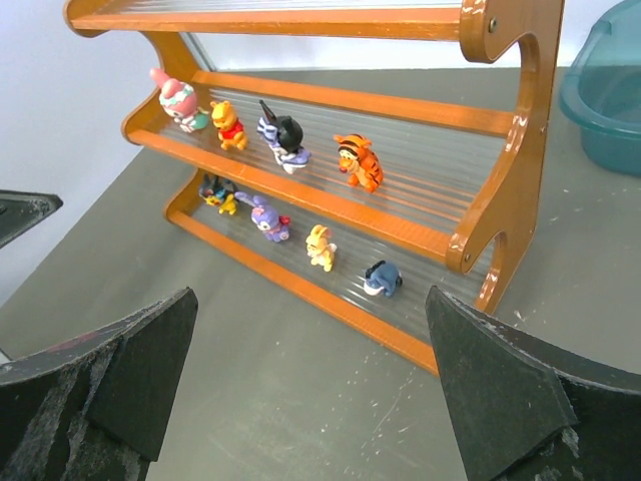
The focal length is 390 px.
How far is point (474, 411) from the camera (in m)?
0.107
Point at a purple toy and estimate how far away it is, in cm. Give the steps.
Position in the image: (265, 217)
Edges: (241, 191), (288, 238)
Size in pixels = √((288 - 241)² + (238 - 191)²) = 66 px
Physical size ≈ 8.7 cm
Distance from the camera = focal length × physical size / size in pixels = 390 × 8.7 / 66 = 51.4 cm
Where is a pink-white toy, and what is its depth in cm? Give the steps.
Position in the image: (178, 100)
Edges: (163, 107), (192, 89)
Size in pixels = √((192 - 163)² + (107 - 89)²) = 34 px
Physical size ≈ 4.0 cm
Distance from the camera = focal length × physical size / size in pixels = 390 × 4.0 / 34 = 45.9 cm
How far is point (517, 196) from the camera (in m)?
0.304
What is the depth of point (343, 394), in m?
0.393
